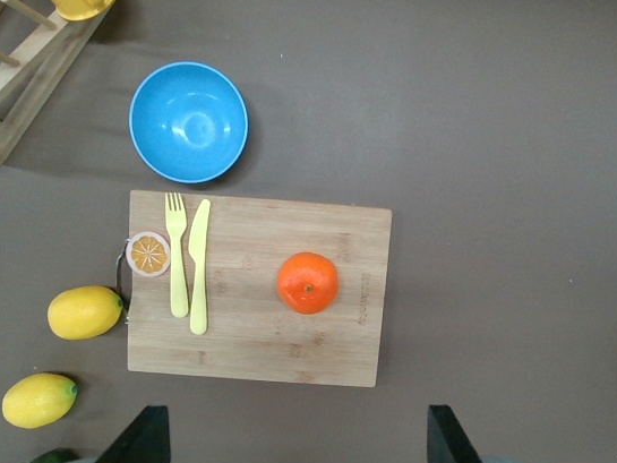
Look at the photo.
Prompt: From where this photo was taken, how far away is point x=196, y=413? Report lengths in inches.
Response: 23.3 inches

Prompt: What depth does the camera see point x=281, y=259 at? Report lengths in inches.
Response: 22.0 inches

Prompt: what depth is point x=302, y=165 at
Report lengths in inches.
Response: 22.1 inches

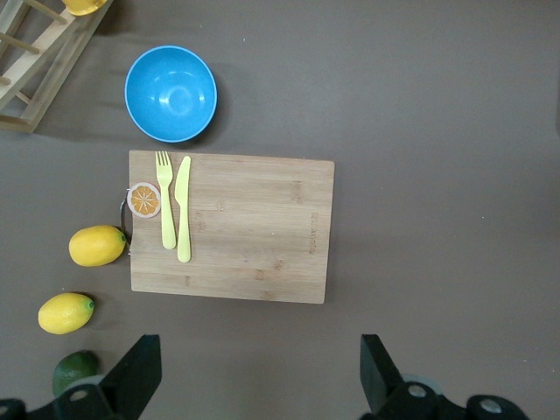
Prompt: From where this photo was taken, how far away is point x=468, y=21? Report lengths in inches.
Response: 20.1 inches

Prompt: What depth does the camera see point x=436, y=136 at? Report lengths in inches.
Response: 21.1 inches

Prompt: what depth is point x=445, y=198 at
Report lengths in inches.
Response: 21.6 inches

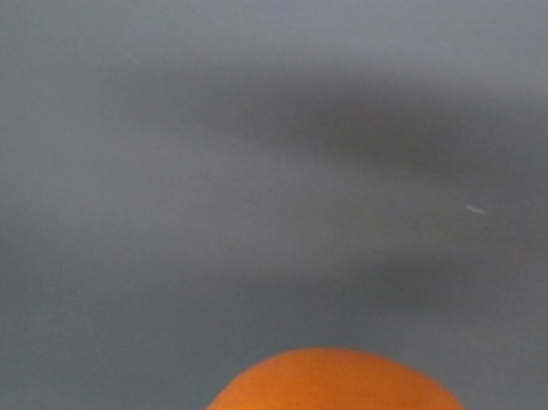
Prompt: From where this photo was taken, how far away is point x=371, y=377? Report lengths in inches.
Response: 5.8 inches

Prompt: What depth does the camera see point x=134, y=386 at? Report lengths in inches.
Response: 14.8 inches

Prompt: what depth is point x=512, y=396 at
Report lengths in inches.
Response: 13.9 inches

